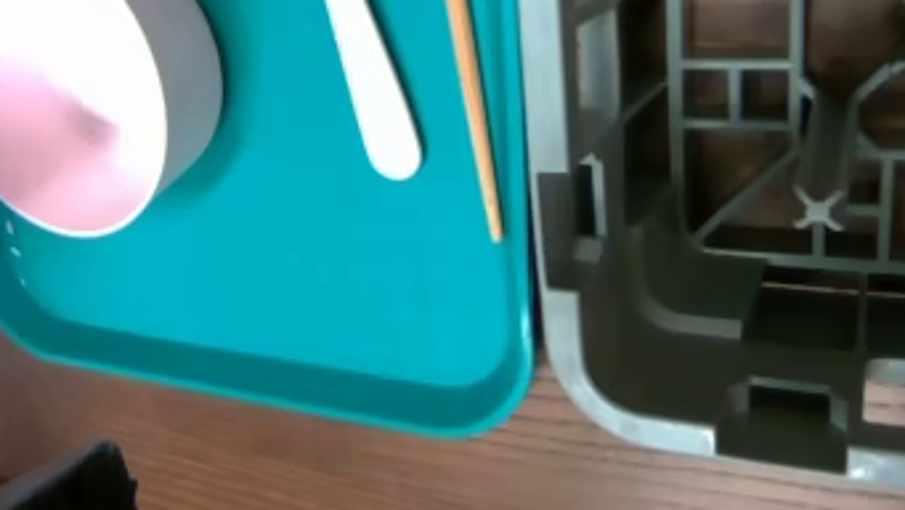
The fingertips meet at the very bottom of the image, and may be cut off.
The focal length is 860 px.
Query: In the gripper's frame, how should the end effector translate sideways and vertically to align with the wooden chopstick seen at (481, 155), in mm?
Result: In the tool frame, pointing the fingers straight at the wooden chopstick seen at (481, 155) calls for a shift of 23 mm left and 50 mm down.
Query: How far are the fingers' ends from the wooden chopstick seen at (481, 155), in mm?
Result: About 217 mm from the wooden chopstick seen at (481, 155).
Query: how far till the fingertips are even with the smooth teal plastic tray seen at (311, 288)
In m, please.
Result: I'd say 0.238 m.
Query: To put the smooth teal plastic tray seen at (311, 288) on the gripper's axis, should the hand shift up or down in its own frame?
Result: For pointing at the smooth teal plastic tray seen at (311, 288), the required vertical shift in gripper coordinates is down.
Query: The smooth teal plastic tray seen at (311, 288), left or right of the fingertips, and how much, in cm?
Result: 9.8 cm left to line up with the smooth teal plastic tray seen at (311, 288).
